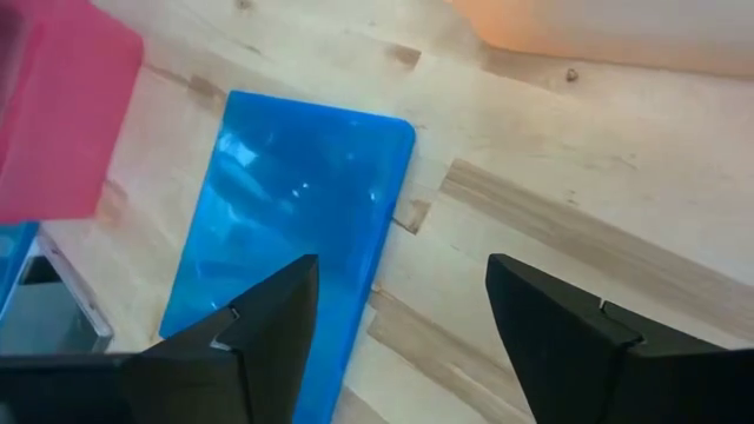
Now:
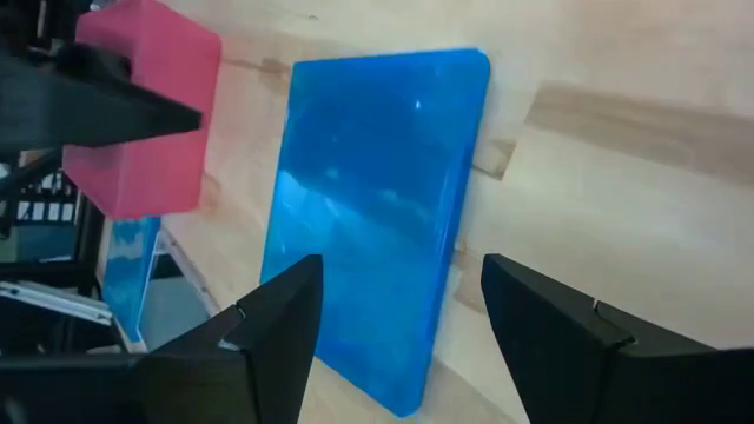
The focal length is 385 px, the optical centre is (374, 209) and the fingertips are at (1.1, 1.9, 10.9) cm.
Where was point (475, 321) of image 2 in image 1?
[384, 355]
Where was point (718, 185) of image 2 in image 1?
[575, 264]
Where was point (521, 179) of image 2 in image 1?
[433, 236]
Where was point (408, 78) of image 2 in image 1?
[341, 130]
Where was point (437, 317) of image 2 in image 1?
[351, 348]
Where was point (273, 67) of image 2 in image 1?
[205, 87]
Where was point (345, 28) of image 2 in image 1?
[286, 70]
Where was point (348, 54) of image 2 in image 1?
[286, 95]
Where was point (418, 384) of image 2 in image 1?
[327, 410]
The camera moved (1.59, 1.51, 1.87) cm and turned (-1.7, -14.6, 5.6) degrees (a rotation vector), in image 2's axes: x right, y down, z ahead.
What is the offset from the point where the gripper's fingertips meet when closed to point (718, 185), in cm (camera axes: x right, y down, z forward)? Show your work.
In image 1: (575, 264)
Lens distortion: small
With the camera's turn undone = (575, 264) rotated by (1.7, 14.6, -5.6) degrees = (727, 233)
Parallax in y = 233 - 185 = 48 px
Pixels from centre = 233 - 209 = 24 px
Depth = (focal length * move down - pixels from centre * move ahead) / parallax = (385 * 1.51 - 24 * 1.87) / 48 = (581.35 - 44.88) / 48 = 536.47 / 48 = 11.2 cm
Right of the camera = (x - centre x) * depth / focal length = (718 - 374) * 11.2 / 385 = 10.0 cm
Down from the camera = (y - centre y) * depth / focal length = (185 - 209) * 11.2 / 385 = -0.7 cm
Offset = (right, down, depth) - fingertips = (10.0, -0.7, 11.2) - (1.1, 1.9, 10.9) = (8.9, -2.6, 0.3) cm
Would closing now pinch that exact spot? no
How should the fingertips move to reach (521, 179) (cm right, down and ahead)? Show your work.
In image 1: (433, 236)
Lens distortion: small
With the camera's turn undone = (433, 236) rotated by (1.7, 14.6, -5.6) degrees = (542, 215)
Parallax in y = 215 - 179 = 36 px
Pixels from centre = 215 - 209 = 6 px
Depth = (focal length * move down - pixels from centre * move ahead) / parallax = (385 * 1.51 - 6 * 1.87) / 36 = (581.35 - 11.22) / 36 = 570.13 / 36 = 15.8 cm
Right of the camera = (x - centre x) * depth / focal length = (521 - 374) * 15.8 / 385 = 6.0 cm
Down from the camera = (y - centre y) * depth / focal length = (179 - 209) * 15.8 / 385 = -1.2 cm
Offset = (right, down, depth) - fingertips = (6.0, -1.2, 15.8) - (1.1, 1.9, 10.9) = (4.9, -3.1, 4.9) cm
Would closing now pinch that exact spot? no
